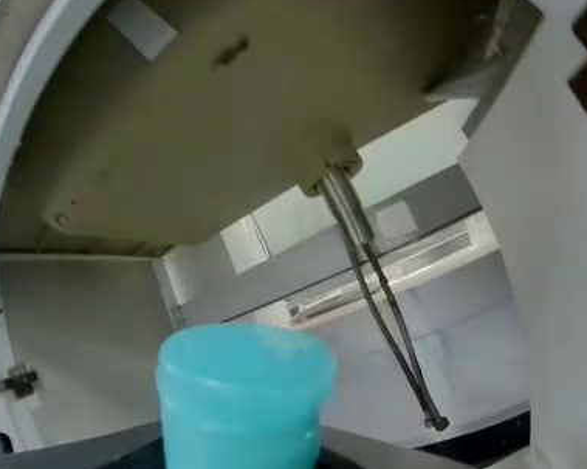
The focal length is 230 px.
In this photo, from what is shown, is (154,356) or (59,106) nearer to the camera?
(59,106)

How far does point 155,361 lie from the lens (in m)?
0.387

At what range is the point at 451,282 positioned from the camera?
40.0 centimetres

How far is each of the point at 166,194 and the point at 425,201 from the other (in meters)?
0.388

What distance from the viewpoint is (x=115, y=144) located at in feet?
0.493

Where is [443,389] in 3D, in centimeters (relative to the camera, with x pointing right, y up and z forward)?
(31.4, -27.5, 37.7)

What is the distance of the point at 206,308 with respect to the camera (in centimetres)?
49.8

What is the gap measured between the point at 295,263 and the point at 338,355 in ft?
0.681

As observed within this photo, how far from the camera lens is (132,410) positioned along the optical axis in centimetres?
27.7

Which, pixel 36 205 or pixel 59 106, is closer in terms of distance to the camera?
pixel 59 106

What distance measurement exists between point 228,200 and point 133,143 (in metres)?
0.149

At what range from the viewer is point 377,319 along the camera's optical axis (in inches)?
14.68

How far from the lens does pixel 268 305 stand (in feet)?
1.490

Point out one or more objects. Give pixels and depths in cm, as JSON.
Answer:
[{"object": "hoses", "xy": [370, 297], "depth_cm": 38.3}, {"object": "turquoise cap", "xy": [242, 431], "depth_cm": 4.3}]

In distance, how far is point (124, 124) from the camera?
0.473 feet

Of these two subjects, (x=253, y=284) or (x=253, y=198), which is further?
(x=253, y=284)

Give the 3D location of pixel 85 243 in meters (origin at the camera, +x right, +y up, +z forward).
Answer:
(-0.396, 0.005, 0.348)

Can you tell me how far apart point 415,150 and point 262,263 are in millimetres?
414
